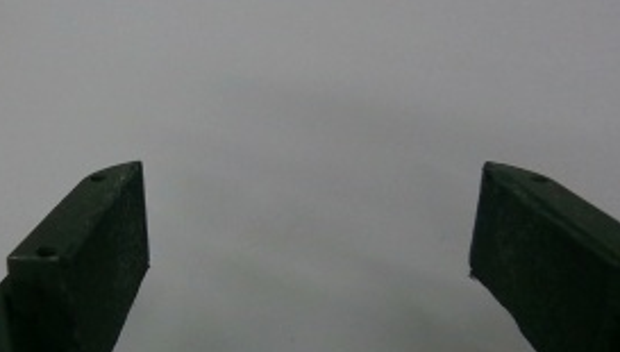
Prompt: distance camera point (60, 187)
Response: 13.4 centimetres

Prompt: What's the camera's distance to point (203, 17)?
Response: 17.9 centimetres

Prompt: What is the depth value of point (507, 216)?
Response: 8.7 centimetres

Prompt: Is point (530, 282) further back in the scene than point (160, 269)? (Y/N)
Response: N

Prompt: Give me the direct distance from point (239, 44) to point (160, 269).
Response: 8.6 centimetres

